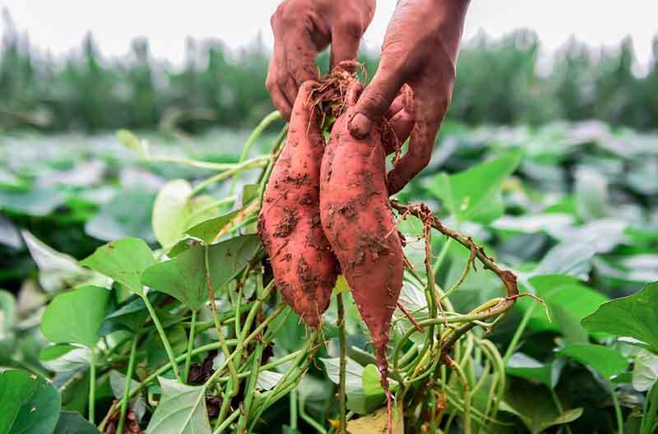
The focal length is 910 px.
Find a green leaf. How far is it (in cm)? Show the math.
Location: (194, 270)
Edges: (154, 288), (258, 245)
Size in pixels = √((258 - 154)² + (288 - 245)²) = 113 px
Physical size ≈ 9.3 cm
Depth = focal length × physical size / size in pixels = 910 × 9.3 / 113 = 74.9 cm
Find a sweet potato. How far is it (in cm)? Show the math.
Location: (362, 225)
Edges: (349, 85), (389, 415)
Size in pixels = √((389 - 349)² + (415 - 85)²) = 332 px
Physical size ≈ 24.3 cm
Depth = focal length × physical size / size in pixels = 910 × 24.3 / 332 = 66.6 cm
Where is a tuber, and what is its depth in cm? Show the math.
Location: (298, 216)
Edges: (300, 88), (310, 325)
Size in pixels = √((310 - 300)² + (325 - 88)²) = 237 px
Physical size ≈ 18.1 cm
Depth = focal length × physical size / size in pixels = 910 × 18.1 / 237 = 69.5 cm
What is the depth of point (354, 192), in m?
0.663
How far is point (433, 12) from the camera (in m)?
0.661
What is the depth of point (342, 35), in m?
0.753
